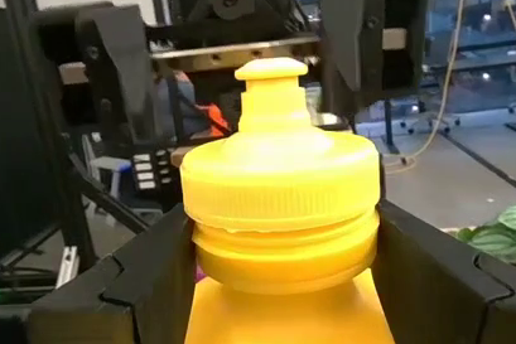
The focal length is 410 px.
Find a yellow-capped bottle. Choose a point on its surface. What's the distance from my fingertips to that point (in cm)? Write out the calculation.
Where the fingertips would meet: pixel (290, 223), depth ≈ 10.9 cm
Yellow-capped bottle: pixel (288, 326), depth ≈ 8.3 cm
Ahead = object depth − fingertip depth = 8.3 − 10.9 = -2.6 cm
Right of the fingertips ≈ -0.3 cm
Down from the fingertips ≈ 1.7 cm
Straight-line distance = √(ahead² + right² + down²) = √((-2.6)² + (-0.3)² + 1.7²) = 3.1 cm
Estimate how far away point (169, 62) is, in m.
0.192
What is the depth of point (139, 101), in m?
0.139
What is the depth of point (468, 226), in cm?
252.6
